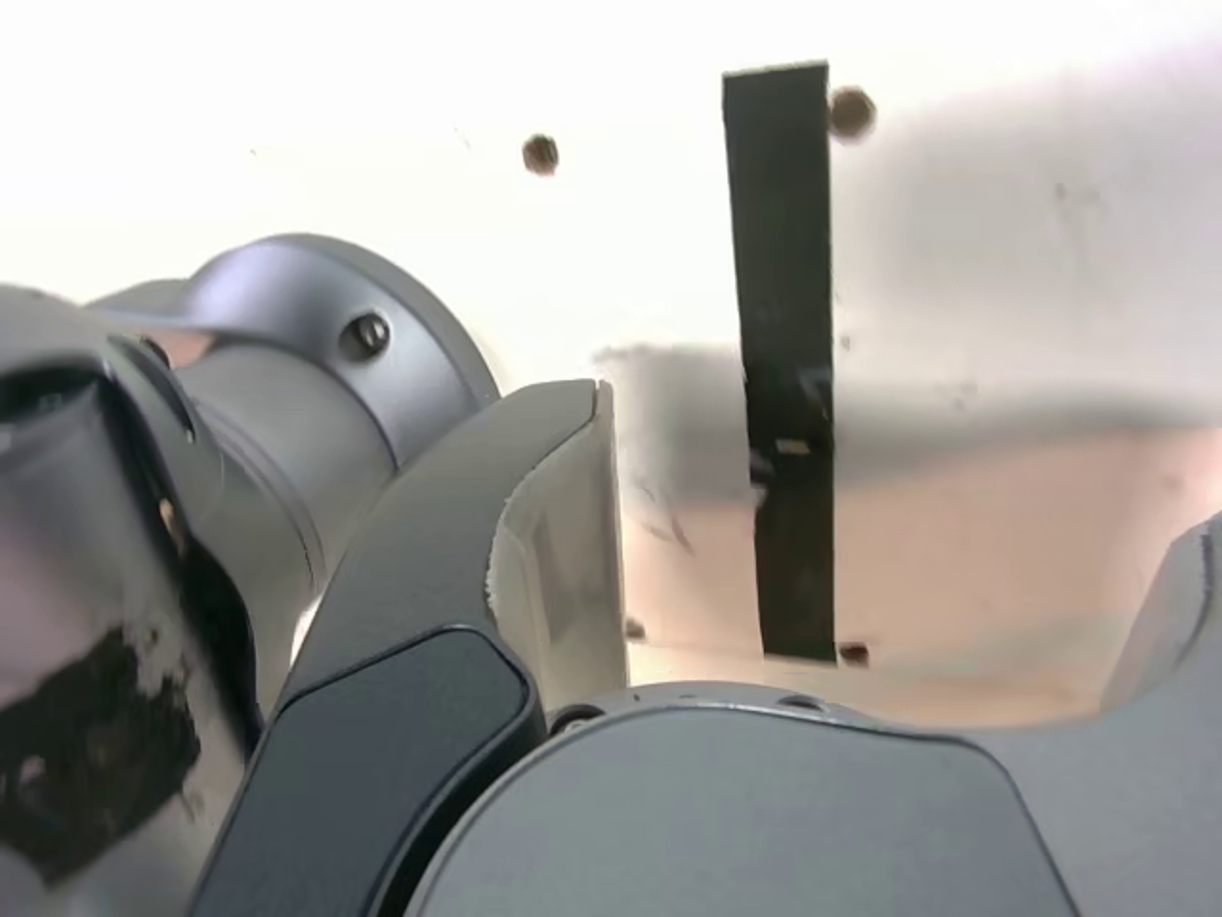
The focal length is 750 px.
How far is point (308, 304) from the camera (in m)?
0.185
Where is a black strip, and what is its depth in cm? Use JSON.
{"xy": [774, 109], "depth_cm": 14.5}
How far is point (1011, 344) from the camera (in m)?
0.153
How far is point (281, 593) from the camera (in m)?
0.156
